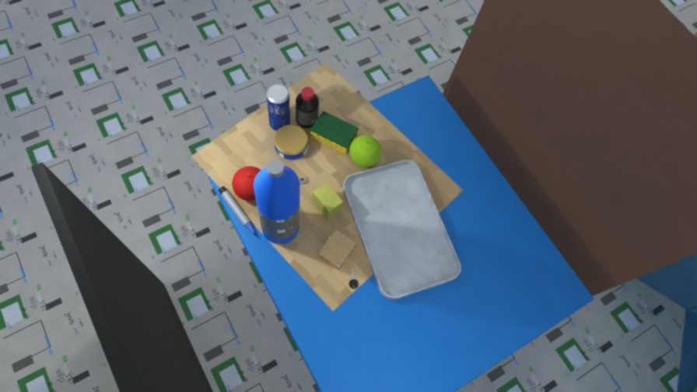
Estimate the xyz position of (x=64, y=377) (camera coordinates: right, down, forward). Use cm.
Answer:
(-88.5, 56.7, 159.7)

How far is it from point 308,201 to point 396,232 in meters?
0.221

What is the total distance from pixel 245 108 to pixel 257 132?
0.801 meters

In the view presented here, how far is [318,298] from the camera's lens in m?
1.134

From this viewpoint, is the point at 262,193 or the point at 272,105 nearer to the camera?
the point at 262,193

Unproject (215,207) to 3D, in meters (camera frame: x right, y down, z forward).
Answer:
(-0.486, 0.041, 1.864)

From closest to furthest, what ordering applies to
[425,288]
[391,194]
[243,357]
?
[425,288], [391,194], [243,357]

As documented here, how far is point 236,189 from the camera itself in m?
1.158

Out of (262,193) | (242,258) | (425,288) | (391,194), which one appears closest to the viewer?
(262,193)

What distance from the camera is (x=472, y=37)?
134.5cm

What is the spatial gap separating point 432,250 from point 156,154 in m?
1.207

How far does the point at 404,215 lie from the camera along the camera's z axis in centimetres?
122.9

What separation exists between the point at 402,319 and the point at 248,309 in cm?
76.1

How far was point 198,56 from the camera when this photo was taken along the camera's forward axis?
83.44 inches

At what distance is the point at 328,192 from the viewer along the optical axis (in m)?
1.176

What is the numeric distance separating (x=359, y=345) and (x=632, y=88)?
752 mm

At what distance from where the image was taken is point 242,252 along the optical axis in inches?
71.15

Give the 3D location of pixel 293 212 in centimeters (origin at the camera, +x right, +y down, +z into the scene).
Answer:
(-11.1, 3.4, 103.3)

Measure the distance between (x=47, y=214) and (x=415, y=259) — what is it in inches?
53.47

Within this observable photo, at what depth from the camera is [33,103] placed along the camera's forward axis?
6.447 ft

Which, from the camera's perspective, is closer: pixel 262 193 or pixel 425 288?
pixel 262 193

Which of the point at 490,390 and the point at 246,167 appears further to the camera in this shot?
the point at 490,390

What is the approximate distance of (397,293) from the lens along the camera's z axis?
3.776 feet
